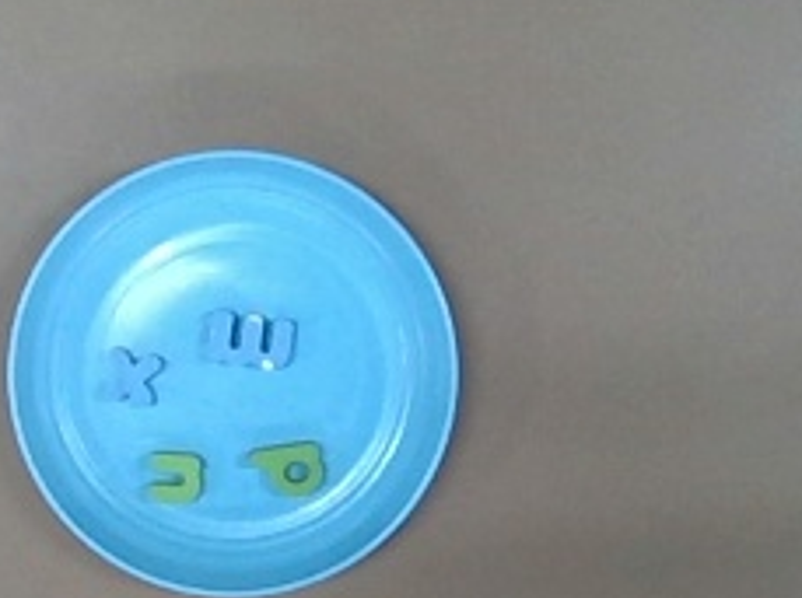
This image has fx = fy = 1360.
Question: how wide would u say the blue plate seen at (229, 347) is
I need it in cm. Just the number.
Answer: 19.9

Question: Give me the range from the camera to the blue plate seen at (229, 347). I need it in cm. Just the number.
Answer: 61.8

